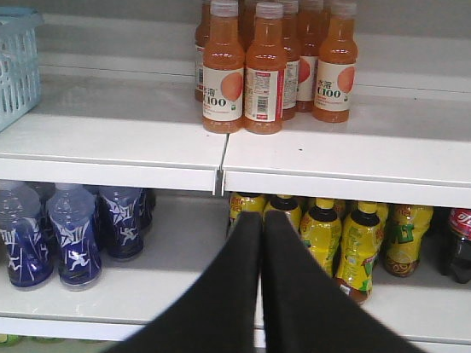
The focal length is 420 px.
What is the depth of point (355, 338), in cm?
6.2
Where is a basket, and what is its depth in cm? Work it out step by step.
Location: (16, 89)
Opposite edges: (17, 8), (17, 119)
Apparent size = 119 - 8 = 111 px
Physical size ≈ 18.1 cm
Distance = focal length × physical size / apparent size = 420 × 18.1 / 111 = 68.5 cm
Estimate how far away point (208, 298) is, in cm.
7.4
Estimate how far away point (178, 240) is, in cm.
87.3
